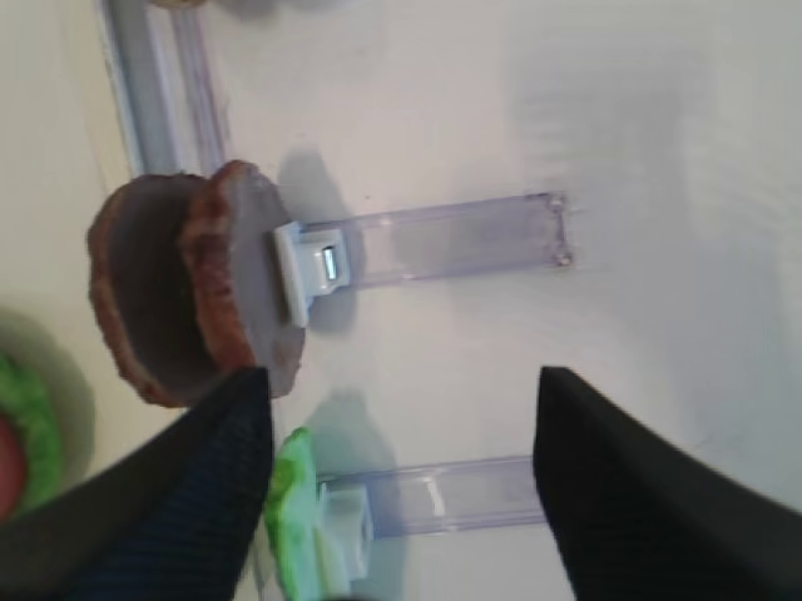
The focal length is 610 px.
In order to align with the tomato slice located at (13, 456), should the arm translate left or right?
Aligning the TCP with the tomato slice located at (13, 456) requires a shift to the left.
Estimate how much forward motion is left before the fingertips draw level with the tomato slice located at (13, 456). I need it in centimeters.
Moving straight along its axis, the tool tip reaches the level of the tomato slice located at (13, 456) after 12.6 cm.
